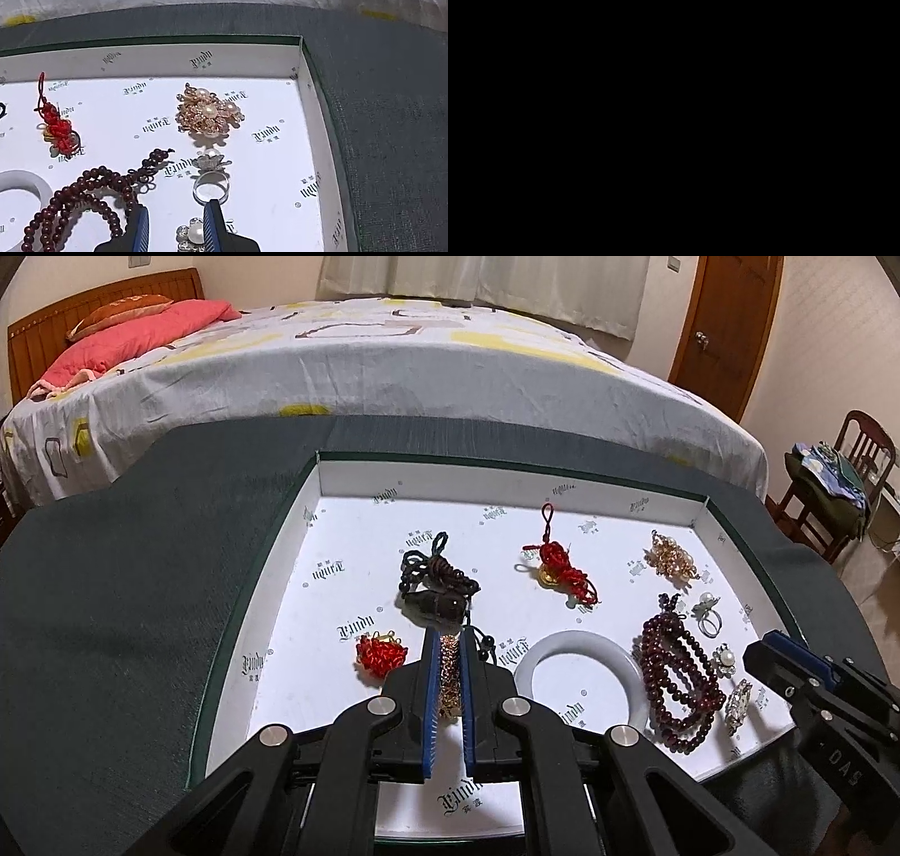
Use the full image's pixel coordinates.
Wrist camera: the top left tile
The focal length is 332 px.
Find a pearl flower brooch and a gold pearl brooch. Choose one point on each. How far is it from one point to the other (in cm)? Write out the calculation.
Pearl flower brooch: at (191, 235), depth: about 15.2 cm
Gold pearl brooch: at (208, 111), depth: about 20.4 cm
Offset in the image plane: about 6.3 cm
Depth offset = 20.4 - 15.2 = 5.2 cm
Total distance = sqrt(offset in the image plane^2 + depth offset^2) = sqrt(6.3^2 + 5.2^2) = 8.2 cm
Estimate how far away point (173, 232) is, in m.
0.158
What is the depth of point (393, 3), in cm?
36.9
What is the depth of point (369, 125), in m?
0.199
